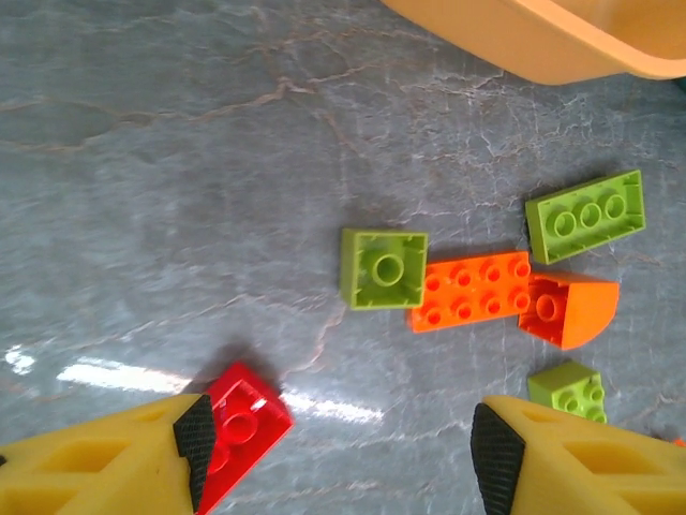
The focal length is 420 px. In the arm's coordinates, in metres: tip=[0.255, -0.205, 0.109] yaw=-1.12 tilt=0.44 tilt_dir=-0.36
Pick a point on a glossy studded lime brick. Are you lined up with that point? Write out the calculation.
Glossy studded lime brick: pixel (572, 220)
Spot straight below the gripper: (273, 306)
Gap right in the image: about 0.148 m
Gap up in the image: about 0.032 m
Image right, in the arm's axes = (cos(yaw), sin(yaw)) = (cos(-1.12), sin(-1.12)) = (0.436, -0.900)
Image up, in the arm's axes = (-sin(yaw), cos(yaw)) = (0.900, 0.436)
Move = gap right * image right + gap up * image up = 0.148 * (0.436, -0.900) + 0.032 * (0.900, 0.436) = (0.093, -0.119) m
New position = tip + move = (0.255, -0.205) + (0.093, -0.119) = (0.348, -0.324) m
Distance to move = sqrt(0.093^2 + (-0.119)^2) = 0.151 m
Lined up (within 0.02 m)? 0.151 >= 0.02, so no
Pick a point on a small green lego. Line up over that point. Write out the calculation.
Small green lego: pixel (570, 386)
Spot straight below the gripper: (273, 306)
Gap right in the image: about 0.149 m
Gap up in the image: about -0.053 m
Image right, in the arm's axes = (cos(yaw), sin(yaw)) = (cos(-1.12), sin(-1.12)) = (0.436, -0.900)
Image up, in the arm's axes = (-sin(yaw), cos(yaw)) = (0.900, 0.436)
Move = gap right * image right + gap up * image up = 0.149 * (0.436, -0.900) + (-0.053) * (0.900, 0.436) = (0.017, -0.157) m
New position = tip + move = (0.255, -0.205) + (0.017, -0.157) = (0.272, -0.362) m
Distance to move = sqrt(0.017^2 + (-0.157)^2) = 0.158 m
Already lined up (within 0.02 m)? 0.158 >= 0.02, so no
